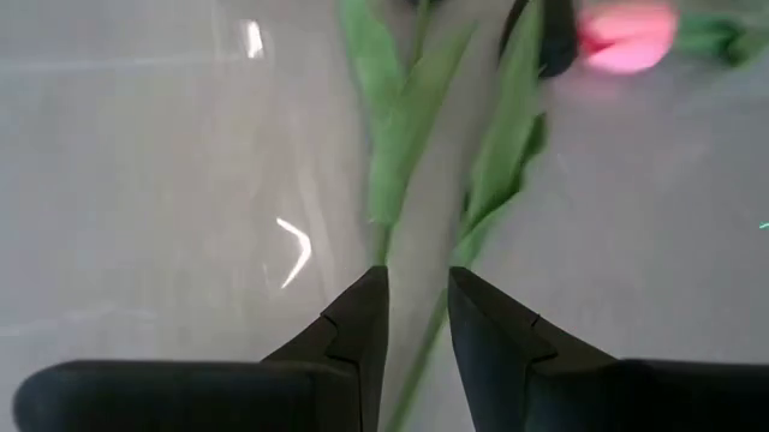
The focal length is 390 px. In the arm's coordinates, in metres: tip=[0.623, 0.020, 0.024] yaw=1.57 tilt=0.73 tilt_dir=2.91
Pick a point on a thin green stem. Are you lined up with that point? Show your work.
Thin green stem: pixel (415, 372)
Spot straight below the gripper: (399, 302)
Gap right in the image ≈ 0.005 m
Gap up in the image ≈ -0.023 m
Image right, in the arm's axes = (cos(yaw), sin(yaw)) = (cos(1.57), sin(1.57)) = (0.001, 1.000)
Image up, in the arm's axes = (-sin(yaw), cos(yaw)) = (-1.000, 0.001)
Move = gap right × image right + gap up × image up = 0.005 × (0.001, 1.000) + (-0.023) × (-1.000, 0.001) = (0.023, 0.005) m
Goal = tip + move = (0.623, 0.020) + (0.023, 0.005) = (0.646, 0.025) m
Length of the move = √(0.023² + 0.005²) = 0.024 m
Lined up (within 0.02 m)? 0.024 ≥ 0.02, so no
